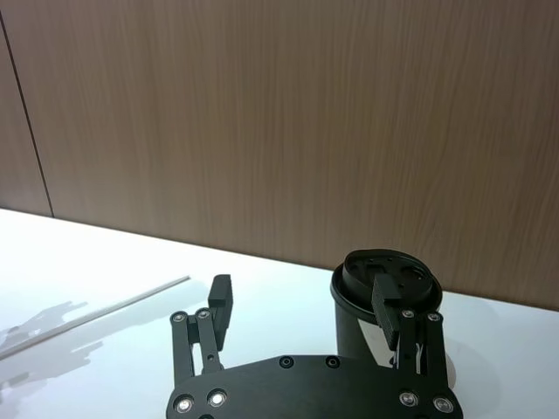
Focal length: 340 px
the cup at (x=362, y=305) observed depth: 26 cm.
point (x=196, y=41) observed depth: 42 cm.
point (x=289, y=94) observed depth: 41 cm.
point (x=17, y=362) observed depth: 33 cm.
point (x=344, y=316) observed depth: 28 cm.
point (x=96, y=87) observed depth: 50 cm.
